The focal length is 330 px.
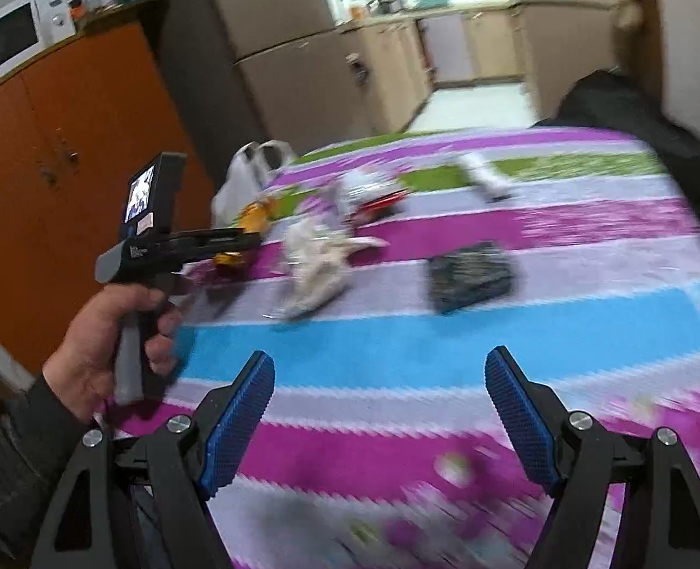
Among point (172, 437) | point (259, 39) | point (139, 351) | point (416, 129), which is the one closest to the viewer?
point (172, 437)

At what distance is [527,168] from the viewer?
1.082ft

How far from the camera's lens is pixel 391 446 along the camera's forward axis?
175 millimetres

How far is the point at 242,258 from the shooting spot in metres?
0.37

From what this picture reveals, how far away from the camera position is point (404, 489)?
15.5cm

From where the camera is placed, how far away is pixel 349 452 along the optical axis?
0.18 metres

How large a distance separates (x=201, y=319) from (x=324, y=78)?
3.378 feet

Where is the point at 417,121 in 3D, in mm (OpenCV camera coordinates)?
(455, -1150, 2112)

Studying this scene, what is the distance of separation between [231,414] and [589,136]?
0.51 meters

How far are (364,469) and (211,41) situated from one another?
1.02m

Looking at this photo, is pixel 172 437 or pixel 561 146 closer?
pixel 172 437

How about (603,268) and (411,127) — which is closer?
(603,268)

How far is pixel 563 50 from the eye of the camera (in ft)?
3.20

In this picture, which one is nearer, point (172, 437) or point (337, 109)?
point (172, 437)

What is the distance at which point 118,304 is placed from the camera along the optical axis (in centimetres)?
21.7

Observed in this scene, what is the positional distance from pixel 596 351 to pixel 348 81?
1307 millimetres

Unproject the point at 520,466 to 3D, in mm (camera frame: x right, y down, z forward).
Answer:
(87, 98, 140)

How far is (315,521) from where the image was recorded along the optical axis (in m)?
0.15

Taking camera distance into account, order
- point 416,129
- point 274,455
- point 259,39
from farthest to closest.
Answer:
point 416,129 → point 259,39 → point 274,455

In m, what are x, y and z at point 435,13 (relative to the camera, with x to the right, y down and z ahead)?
(0.679, -2.345, 2.106)

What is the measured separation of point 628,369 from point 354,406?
0.18 m

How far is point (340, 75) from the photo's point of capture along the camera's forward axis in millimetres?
1093

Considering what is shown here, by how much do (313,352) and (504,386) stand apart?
16.9 centimetres
